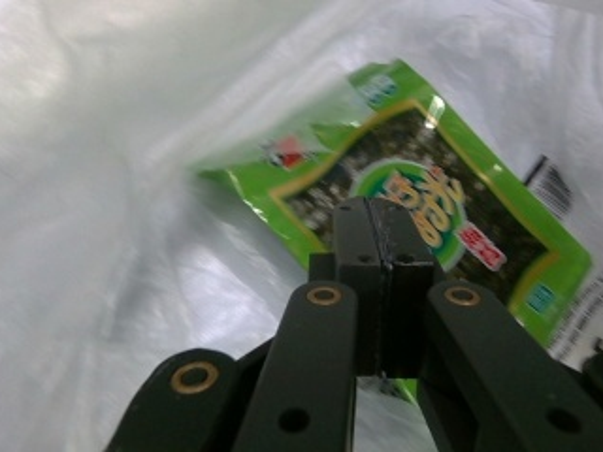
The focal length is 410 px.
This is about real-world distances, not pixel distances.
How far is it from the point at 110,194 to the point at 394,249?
0.128 metres

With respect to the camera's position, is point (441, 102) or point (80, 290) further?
point (441, 102)

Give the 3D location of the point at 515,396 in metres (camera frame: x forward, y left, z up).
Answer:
(0.050, -0.027, -0.022)

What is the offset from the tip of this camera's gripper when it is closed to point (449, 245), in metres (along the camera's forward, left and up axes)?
(0.051, -0.043, -0.006)

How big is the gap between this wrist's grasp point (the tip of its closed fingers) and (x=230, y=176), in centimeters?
6.1

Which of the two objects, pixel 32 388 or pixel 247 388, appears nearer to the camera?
pixel 247 388

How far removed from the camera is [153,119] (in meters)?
0.184

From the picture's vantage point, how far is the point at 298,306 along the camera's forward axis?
0.240ft

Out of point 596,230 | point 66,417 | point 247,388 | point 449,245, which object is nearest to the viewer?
point 247,388

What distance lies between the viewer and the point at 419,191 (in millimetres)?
168

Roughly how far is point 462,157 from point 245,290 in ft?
0.360

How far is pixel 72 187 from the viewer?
0.549ft

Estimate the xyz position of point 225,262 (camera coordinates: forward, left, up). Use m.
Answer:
(0.165, 0.030, -0.015)

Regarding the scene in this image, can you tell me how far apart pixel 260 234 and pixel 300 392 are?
12.1cm

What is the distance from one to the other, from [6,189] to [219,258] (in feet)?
0.279

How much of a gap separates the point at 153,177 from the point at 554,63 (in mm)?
243

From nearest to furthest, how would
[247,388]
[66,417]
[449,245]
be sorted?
[247,388] → [66,417] → [449,245]

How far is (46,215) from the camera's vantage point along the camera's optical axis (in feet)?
0.531

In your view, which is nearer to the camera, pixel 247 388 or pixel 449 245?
pixel 247 388

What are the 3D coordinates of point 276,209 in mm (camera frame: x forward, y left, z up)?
(149, 9, 6)

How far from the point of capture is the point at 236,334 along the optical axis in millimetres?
155

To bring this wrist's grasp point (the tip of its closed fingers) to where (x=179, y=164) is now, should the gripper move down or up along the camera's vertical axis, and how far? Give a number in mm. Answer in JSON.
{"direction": "up", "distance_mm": 28}

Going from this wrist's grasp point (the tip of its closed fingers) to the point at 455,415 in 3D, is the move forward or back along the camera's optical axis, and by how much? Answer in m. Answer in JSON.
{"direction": "back", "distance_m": 0.042}

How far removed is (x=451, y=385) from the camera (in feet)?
0.231

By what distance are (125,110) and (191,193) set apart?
0.049 metres

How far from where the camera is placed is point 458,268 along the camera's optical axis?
6.22 inches

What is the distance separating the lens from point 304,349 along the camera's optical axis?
0.203 ft
